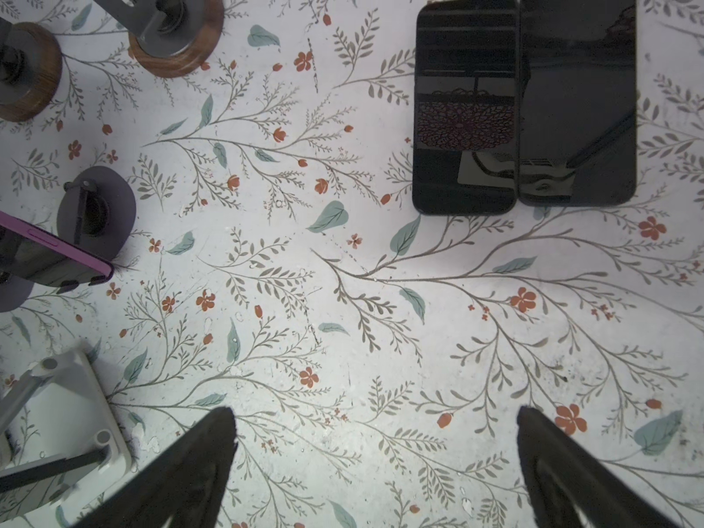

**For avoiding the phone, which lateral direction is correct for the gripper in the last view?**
left

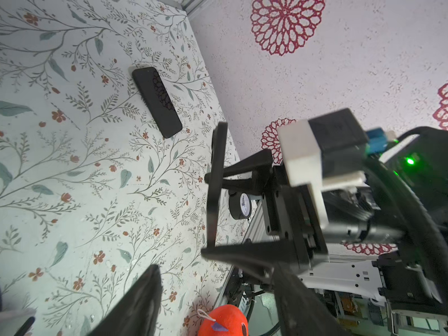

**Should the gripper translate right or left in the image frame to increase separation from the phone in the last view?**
right

